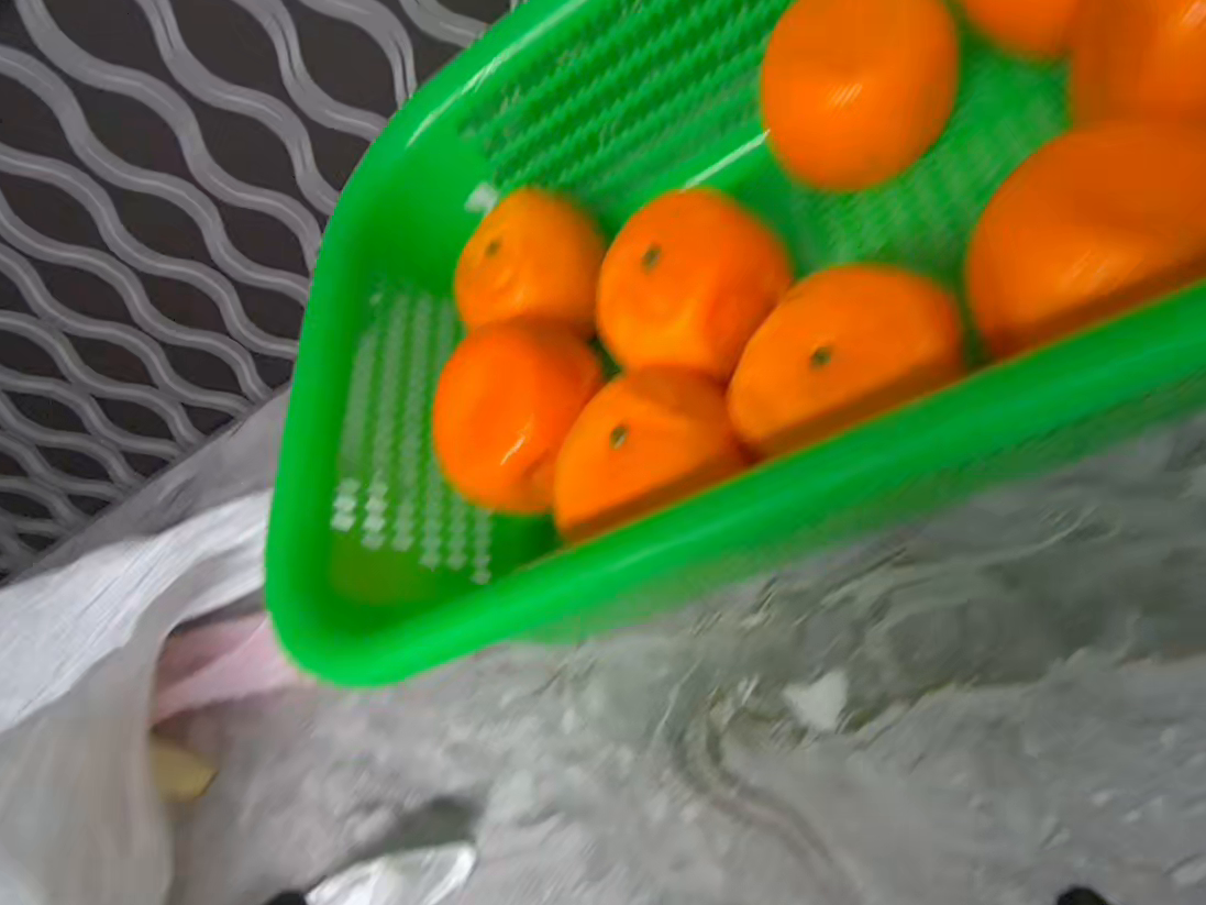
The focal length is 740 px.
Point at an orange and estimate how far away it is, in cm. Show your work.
Location: (856, 76)
Endpoints: (761, 75), (956, 75)
Size in pixels = 956 − 761 = 195 px
Real size ≈ 7.3 cm
Distance = focal length × real size / size in pixels = 740 × 7.3 / 195 = 27.7 cm
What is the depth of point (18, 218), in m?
0.44
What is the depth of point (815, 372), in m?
0.23
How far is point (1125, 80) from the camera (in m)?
0.21
